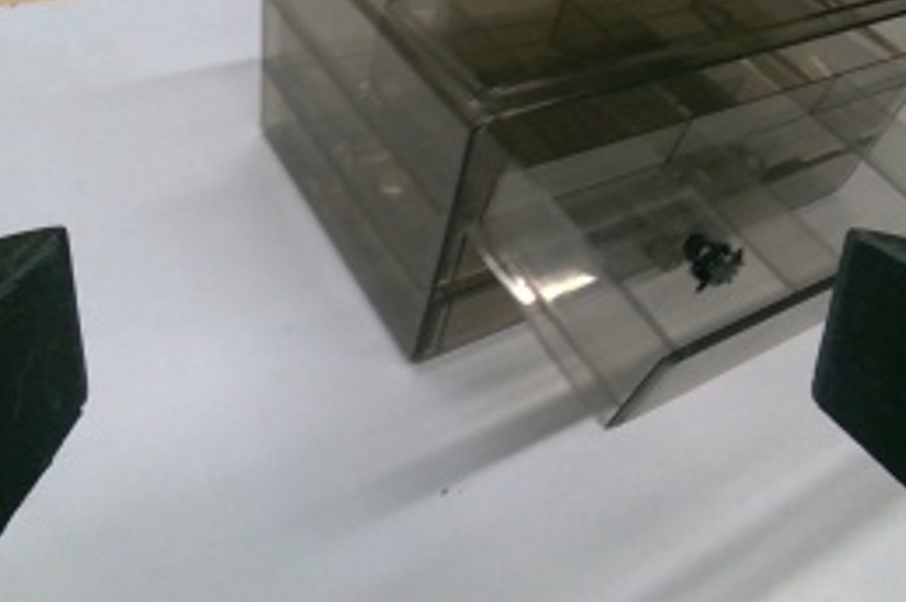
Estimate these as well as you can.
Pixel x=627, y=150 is 3 inches above the table.
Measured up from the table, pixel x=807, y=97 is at 3 inches.
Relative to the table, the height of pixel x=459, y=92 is 4 inches.
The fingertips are 5 inches off the table.
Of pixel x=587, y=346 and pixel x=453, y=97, pixel x=453, y=97 is higher.
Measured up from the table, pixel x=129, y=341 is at 0 inches.
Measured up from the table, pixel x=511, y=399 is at 0 inches.
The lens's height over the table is 9 inches.
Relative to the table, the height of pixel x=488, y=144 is 4 inches.
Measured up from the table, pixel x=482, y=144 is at 4 inches.
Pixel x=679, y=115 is 3 inches above the table.
